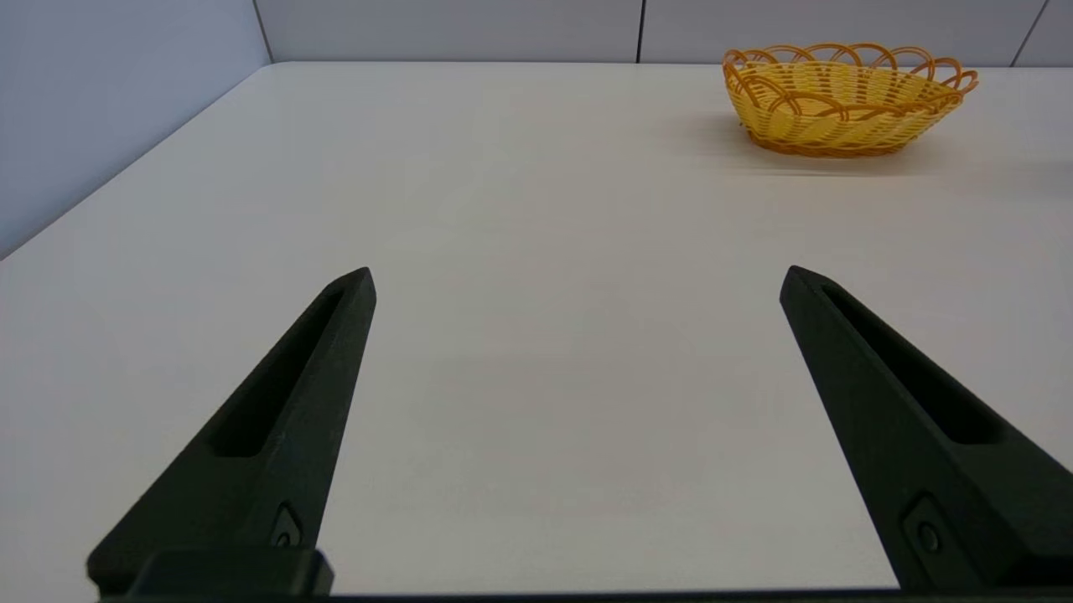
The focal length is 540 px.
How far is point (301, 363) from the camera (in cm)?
9.2
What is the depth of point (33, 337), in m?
0.26
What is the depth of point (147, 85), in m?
0.41
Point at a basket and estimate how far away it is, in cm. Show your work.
Location: (836, 105)
Edge pixels: (732, 100), (961, 100)
Size in the image = 961 - 732 = 229 px
Physical size ≈ 16.1 cm
Distance from the camera = focal length * physical size / size in the image = 540 * 16.1 / 229 = 38.0 cm
